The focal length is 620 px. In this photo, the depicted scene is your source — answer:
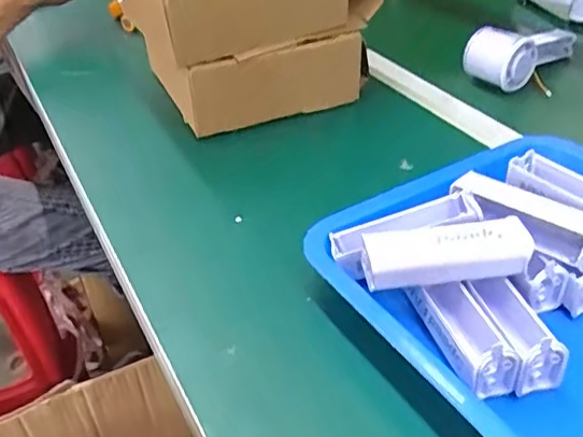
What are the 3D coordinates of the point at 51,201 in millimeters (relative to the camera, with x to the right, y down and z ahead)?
(-360, -25, 932)

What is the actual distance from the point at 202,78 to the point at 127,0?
160 millimetres

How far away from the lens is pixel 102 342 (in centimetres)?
127.7

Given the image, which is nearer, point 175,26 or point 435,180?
point 435,180

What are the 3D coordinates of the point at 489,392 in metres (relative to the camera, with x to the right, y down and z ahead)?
(0.113, 0.099, 0.355)

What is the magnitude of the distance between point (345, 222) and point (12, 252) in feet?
2.124

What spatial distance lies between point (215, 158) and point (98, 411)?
0.378m

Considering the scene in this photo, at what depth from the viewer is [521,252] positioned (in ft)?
1.258

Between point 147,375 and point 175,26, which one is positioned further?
point 147,375

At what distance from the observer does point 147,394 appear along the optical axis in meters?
0.837

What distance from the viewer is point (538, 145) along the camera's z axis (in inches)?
21.20

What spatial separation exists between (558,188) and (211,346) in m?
0.648

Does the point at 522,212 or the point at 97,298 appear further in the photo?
the point at 97,298

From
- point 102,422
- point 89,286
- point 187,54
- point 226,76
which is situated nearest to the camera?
point 226,76

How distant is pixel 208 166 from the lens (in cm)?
69.5

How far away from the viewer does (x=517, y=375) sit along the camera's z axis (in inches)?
13.72

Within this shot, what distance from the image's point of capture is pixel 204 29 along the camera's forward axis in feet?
2.357

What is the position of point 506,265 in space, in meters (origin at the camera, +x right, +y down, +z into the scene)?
(0.133, 0.029, 0.386)

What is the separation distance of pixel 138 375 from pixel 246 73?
1.416 feet

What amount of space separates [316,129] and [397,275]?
1.086 ft

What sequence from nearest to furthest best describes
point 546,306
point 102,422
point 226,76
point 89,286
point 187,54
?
point 546,306, point 226,76, point 187,54, point 102,422, point 89,286

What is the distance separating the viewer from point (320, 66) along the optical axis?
0.664 metres

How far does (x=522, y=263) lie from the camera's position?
1.266 feet
